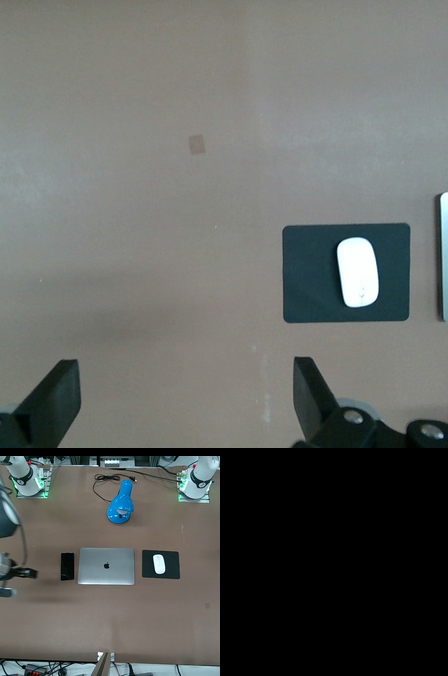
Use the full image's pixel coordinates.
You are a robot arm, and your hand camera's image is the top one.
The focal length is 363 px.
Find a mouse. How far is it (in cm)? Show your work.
Pixel: (357, 272)
Opposite edges: (353, 237), (363, 306)
Size in the image = √((363 − 353)² + (306 − 237)²) = 70 px
Physical size ≈ 11.1 cm
Depth = focal length × physical size / size in the image = 363 × 11.1 / 70 = 57.6 cm
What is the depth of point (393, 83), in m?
0.56
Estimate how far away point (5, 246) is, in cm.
60.5
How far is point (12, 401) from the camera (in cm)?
62.7
